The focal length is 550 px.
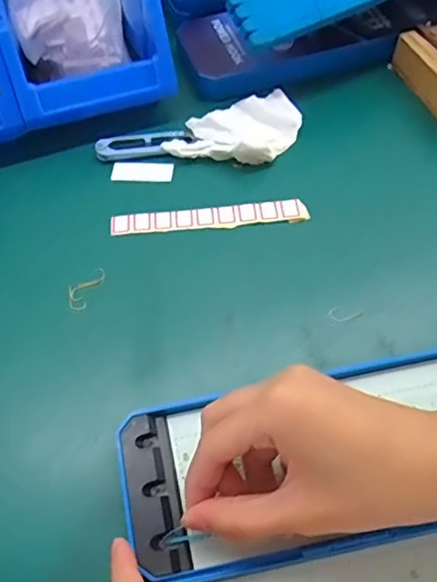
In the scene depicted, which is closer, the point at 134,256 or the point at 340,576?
the point at 340,576

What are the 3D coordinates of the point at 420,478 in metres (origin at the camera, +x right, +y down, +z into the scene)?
(0.081, 0.075, 0.220)

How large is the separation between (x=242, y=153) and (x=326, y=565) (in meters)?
0.280

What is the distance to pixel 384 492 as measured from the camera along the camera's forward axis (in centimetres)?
22.2

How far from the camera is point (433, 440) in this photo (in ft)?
0.736

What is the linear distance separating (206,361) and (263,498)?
4.11 inches

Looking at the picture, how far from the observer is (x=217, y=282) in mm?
365

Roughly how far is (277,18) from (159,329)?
9.83 inches

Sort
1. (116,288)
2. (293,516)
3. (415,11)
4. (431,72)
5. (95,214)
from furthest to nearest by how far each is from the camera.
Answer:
(415,11)
(431,72)
(95,214)
(116,288)
(293,516)

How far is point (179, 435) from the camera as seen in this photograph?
298 millimetres

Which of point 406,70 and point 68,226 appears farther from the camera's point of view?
point 406,70

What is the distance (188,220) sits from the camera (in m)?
0.393

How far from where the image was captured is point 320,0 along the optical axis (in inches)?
16.77

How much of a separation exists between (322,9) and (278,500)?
360mm

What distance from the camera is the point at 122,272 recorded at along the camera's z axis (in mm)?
366

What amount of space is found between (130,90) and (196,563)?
0.337 meters

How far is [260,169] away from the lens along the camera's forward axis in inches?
16.90

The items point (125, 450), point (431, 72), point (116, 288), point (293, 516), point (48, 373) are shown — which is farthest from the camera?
point (431, 72)

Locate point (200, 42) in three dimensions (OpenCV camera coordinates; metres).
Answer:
(-0.016, -0.217, 0.488)

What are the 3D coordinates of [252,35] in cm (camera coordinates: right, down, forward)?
(2.5, -18.9, 41.6)

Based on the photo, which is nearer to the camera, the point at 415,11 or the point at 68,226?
the point at 68,226

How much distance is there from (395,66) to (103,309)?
0.332 metres

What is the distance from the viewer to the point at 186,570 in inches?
10.11
